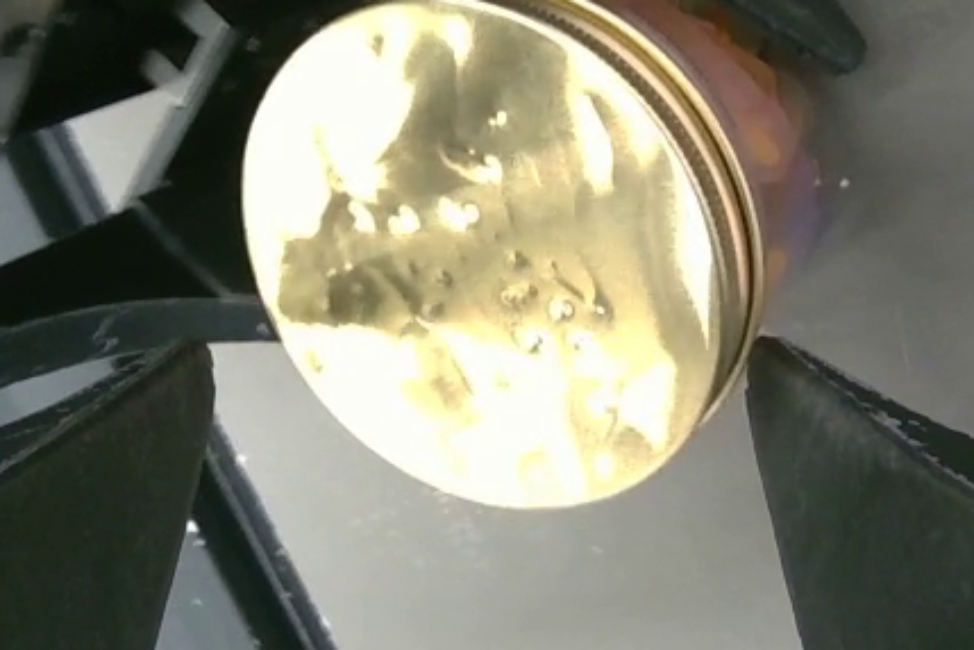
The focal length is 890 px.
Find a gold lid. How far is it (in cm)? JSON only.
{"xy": [498, 255], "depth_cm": 12.7}
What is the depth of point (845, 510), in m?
0.108
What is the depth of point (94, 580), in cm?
10.5
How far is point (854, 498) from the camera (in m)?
0.105
